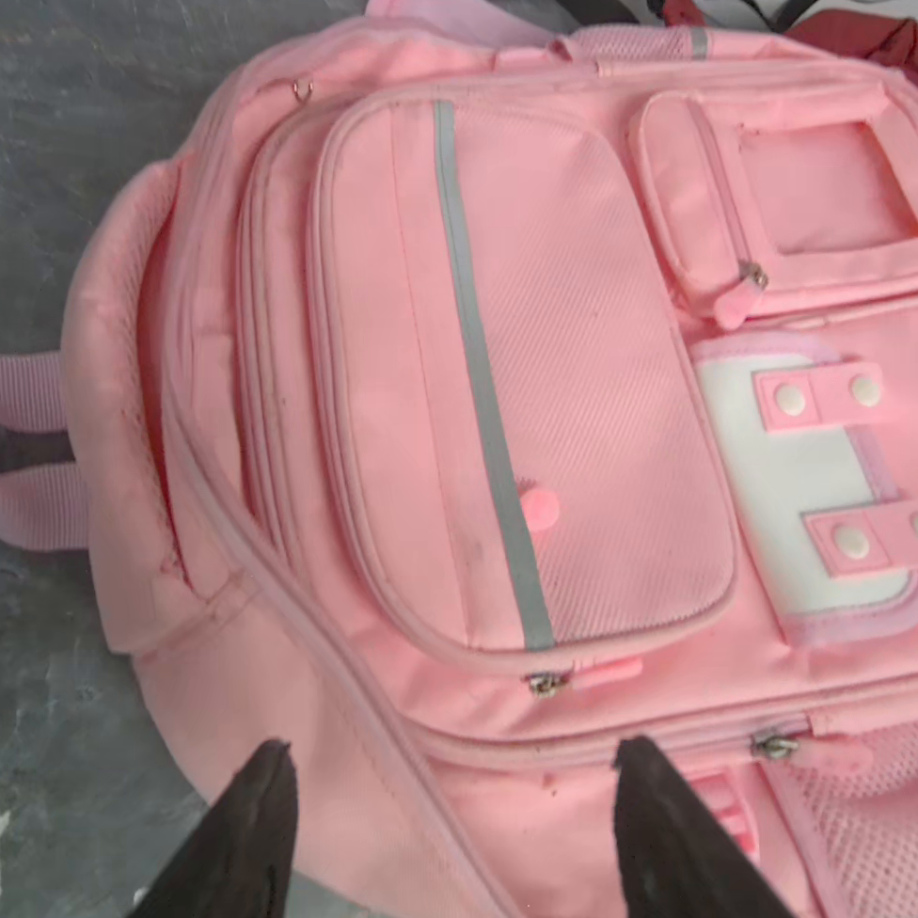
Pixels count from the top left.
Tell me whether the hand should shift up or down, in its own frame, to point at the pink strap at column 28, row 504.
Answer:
Shift down.
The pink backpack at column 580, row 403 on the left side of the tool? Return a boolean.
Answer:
False
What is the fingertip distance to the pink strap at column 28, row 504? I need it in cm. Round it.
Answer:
16 centimeters away.
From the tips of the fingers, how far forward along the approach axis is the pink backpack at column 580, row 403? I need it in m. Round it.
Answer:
Something like 0.14 meters.
